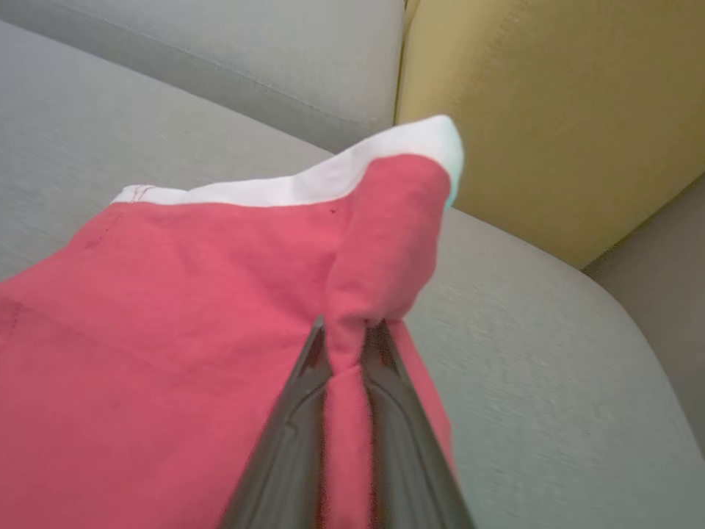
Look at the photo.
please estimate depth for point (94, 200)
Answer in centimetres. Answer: 19.4
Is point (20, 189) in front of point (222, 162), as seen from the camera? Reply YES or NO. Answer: YES
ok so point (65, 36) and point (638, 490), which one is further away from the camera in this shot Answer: point (65, 36)
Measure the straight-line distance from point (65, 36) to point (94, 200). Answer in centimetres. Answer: 39.4
